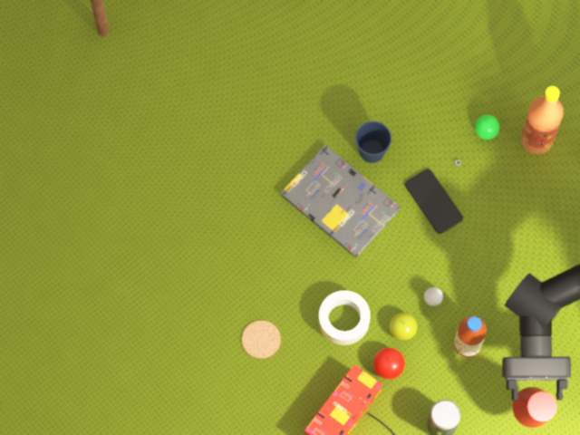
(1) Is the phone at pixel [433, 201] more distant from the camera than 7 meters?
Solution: nope
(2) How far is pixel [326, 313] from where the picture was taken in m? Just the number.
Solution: 4.61
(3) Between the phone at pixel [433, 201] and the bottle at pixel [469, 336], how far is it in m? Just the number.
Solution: 0.39
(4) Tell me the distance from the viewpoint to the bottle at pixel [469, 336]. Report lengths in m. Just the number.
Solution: 4.49
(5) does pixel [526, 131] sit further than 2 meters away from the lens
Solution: yep
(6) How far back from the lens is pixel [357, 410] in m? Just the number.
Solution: 4.53
